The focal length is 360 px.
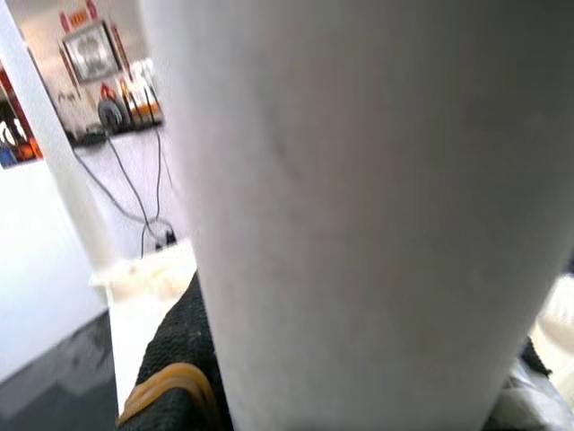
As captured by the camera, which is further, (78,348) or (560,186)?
(78,348)

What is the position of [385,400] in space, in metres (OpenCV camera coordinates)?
(0.017, 0.032, 0.061)

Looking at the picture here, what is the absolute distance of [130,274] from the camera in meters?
0.495

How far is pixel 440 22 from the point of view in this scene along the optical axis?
0.040m

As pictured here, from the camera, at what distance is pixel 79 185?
497 millimetres

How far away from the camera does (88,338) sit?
1.415 ft

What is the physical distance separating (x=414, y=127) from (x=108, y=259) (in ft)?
1.792

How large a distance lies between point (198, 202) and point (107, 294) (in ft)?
1.579

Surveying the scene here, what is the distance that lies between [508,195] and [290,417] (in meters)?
0.052

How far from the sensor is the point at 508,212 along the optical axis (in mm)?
46

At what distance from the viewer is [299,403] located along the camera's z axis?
63 mm

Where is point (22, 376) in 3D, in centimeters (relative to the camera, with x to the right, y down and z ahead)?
(-28.7, 18.1, 39.7)

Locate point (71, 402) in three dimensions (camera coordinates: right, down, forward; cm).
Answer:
(-20.5, 18.3, 34.7)

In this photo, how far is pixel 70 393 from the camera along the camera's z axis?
0.357m

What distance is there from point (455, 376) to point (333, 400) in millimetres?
21

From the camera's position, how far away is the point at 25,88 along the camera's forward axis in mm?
444

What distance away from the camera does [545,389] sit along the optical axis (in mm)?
64

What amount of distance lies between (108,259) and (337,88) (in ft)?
1.777

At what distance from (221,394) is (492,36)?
73 millimetres

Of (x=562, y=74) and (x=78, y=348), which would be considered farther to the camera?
(x=78, y=348)
